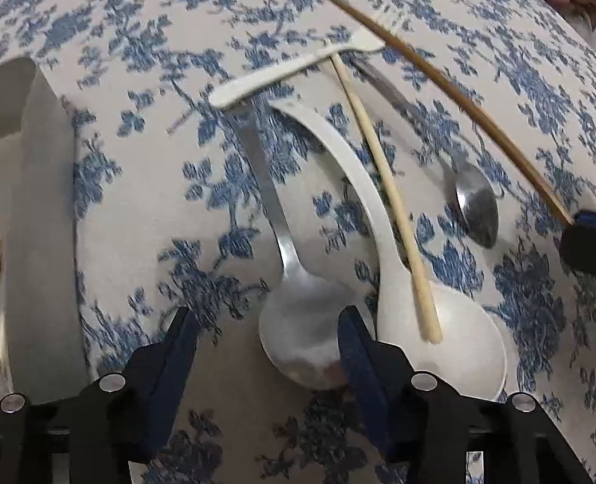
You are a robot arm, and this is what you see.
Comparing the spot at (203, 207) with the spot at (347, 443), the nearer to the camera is the spot at (347, 443).
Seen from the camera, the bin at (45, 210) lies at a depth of 11.7 cm.
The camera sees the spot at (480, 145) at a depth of 18.6 cm.
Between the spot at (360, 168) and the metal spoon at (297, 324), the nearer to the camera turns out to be the metal spoon at (297, 324).
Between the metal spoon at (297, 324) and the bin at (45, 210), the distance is 11.2 cm.
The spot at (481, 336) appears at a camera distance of 13.0 cm.
